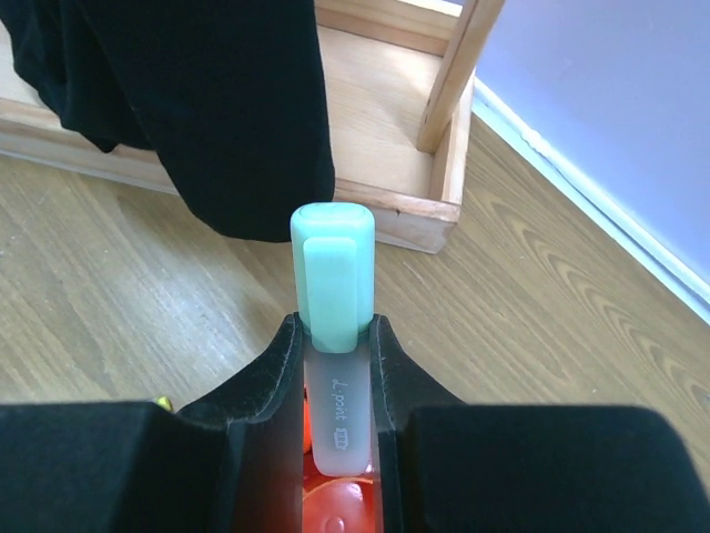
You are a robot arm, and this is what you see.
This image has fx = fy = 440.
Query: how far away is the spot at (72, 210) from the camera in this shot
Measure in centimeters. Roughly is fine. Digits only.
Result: 33
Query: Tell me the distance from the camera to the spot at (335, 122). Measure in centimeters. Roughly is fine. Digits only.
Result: 39
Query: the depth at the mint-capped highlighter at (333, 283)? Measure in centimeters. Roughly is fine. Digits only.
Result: 13
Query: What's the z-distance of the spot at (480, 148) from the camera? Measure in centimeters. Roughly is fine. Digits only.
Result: 41
